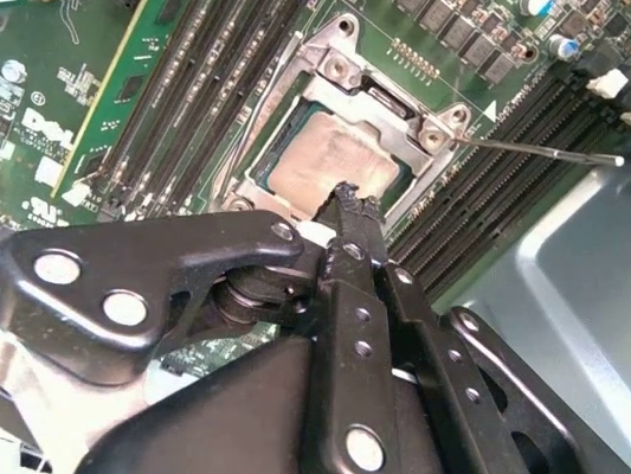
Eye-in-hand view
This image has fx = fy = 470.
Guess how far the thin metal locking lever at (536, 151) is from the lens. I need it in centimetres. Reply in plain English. About 14.6 centimetres from the camera.
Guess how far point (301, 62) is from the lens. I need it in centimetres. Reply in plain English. About 17.4 centimetres from the camera.
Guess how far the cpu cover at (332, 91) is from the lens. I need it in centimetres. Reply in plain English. About 17.4 centimetres from the camera.
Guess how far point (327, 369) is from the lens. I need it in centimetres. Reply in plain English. About 7.4 centimetres from the camera.
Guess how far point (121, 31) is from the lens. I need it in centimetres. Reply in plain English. About 16.9 centimetres from the camera.
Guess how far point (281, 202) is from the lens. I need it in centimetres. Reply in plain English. About 19.7 centimetres from the camera.
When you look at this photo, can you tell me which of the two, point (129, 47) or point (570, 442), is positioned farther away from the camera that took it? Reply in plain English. Point (129, 47) is the more distant one.
